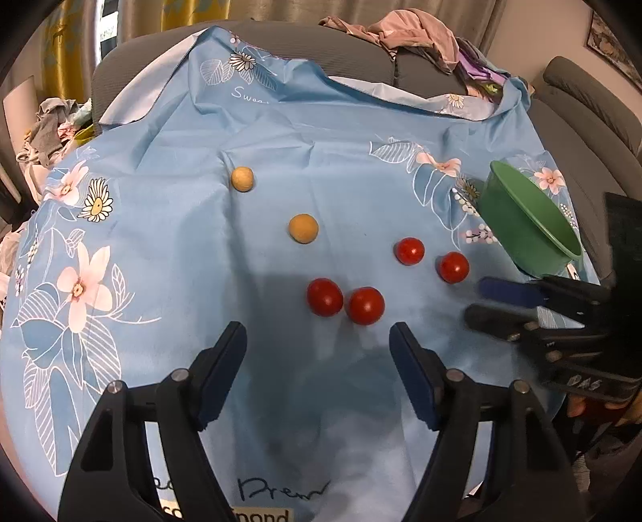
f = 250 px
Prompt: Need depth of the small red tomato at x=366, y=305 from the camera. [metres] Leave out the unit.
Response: 0.174

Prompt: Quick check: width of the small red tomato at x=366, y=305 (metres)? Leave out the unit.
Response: 0.028

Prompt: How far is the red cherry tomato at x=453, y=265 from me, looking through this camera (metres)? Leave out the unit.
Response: 0.212

